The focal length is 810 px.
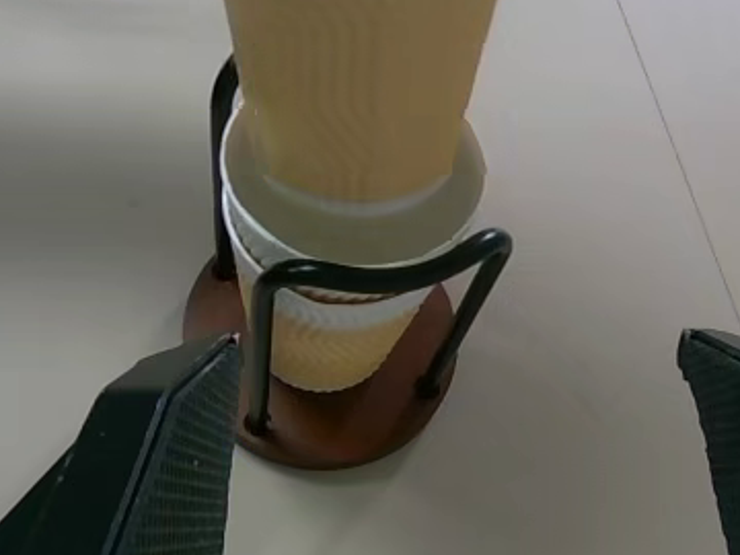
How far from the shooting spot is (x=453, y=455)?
303 mm

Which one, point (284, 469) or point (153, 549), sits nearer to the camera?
point (153, 549)

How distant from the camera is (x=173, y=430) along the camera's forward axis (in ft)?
0.244

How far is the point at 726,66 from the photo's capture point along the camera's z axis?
437 millimetres

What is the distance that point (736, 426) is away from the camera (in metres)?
0.090

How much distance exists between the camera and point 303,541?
0.282 metres

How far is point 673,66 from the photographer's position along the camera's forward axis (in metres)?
0.430

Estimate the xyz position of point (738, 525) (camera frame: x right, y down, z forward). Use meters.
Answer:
(0.041, 0.028, 0.090)

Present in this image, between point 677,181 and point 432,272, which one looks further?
point 677,181

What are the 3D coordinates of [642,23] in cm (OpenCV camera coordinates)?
(15.0, -14.0, 44.3)

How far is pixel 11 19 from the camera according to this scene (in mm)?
379

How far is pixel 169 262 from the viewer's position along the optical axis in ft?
1.076

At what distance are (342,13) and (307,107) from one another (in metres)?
0.028

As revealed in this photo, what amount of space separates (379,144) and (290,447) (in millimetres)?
143

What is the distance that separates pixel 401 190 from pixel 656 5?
1.072ft

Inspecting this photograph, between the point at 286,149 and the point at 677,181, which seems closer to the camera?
the point at 286,149

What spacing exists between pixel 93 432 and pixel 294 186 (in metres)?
0.129

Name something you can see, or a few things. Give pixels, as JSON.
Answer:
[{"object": "wire cup holder", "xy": [346, 428]}]
